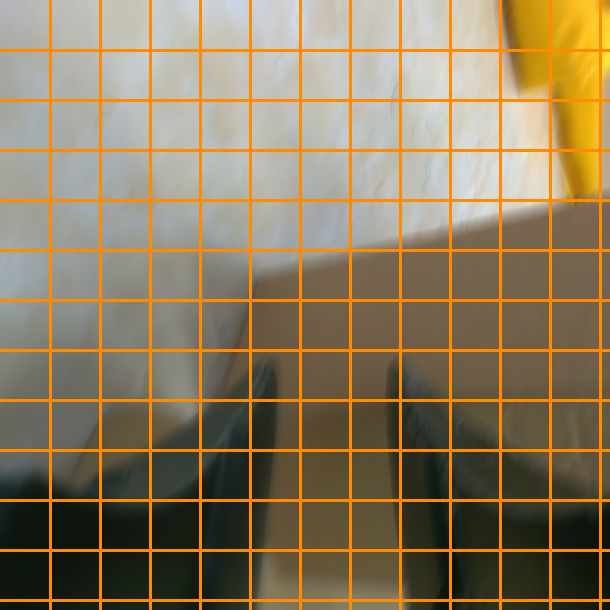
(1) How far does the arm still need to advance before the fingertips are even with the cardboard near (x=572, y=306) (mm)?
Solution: 7 mm.
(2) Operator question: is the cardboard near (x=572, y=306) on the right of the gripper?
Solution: Yes.
